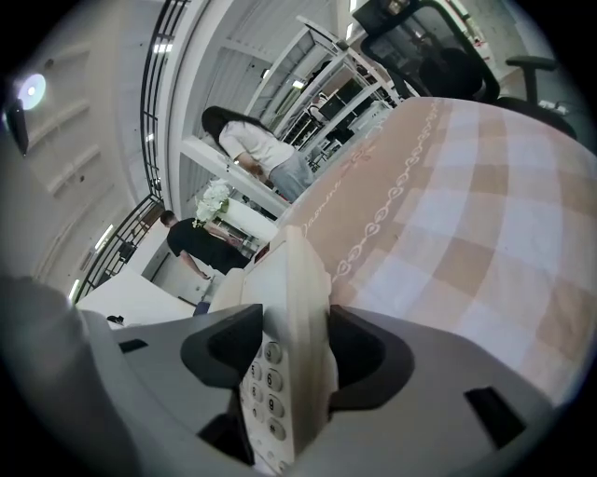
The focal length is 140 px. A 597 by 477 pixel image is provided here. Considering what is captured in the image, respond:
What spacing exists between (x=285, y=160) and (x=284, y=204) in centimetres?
132.6

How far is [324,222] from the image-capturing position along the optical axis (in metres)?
0.239

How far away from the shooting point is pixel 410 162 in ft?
0.433

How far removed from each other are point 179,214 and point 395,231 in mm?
4430

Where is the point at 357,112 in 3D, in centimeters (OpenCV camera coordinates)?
(88.3, -181.1, 154.2)

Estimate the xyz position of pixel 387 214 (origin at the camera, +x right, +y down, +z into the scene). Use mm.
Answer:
(96, -23, 133)

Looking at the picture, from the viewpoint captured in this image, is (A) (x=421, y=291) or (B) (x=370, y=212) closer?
(A) (x=421, y=291)

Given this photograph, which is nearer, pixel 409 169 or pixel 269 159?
pixel 409 169

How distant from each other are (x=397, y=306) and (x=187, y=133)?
9.022 ft

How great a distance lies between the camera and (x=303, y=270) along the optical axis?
95 millimetres

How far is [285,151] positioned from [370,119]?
5.279ft

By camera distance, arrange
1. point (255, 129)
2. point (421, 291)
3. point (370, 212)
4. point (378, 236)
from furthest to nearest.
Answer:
point (255, 129), point (370, 212), point (378, 236), point (421, 291)

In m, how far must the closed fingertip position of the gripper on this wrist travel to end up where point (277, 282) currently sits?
0.023

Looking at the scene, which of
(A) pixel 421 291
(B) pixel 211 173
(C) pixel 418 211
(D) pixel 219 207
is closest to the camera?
(A) pixel 421 291

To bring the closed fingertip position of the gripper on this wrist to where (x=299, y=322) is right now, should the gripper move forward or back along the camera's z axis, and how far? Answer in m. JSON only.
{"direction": "back", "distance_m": 0.026}

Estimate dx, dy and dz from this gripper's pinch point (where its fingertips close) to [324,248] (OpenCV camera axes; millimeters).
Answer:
(46, -37, 90)

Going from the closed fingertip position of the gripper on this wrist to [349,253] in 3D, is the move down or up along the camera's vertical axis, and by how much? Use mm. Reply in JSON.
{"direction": "up", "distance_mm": 34}

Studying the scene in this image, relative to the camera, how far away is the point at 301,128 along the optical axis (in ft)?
16.677

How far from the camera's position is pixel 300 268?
0.095m

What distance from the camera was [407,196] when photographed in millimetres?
120

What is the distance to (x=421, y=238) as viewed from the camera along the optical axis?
0.295 ft

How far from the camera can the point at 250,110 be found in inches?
48.51

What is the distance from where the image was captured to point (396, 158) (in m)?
0.157

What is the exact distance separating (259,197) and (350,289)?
2185 mm

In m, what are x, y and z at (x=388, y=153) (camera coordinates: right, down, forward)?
(0.145, -0.133, 0.180)

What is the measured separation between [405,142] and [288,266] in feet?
0.792

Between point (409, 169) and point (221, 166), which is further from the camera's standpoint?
point (221, 166)
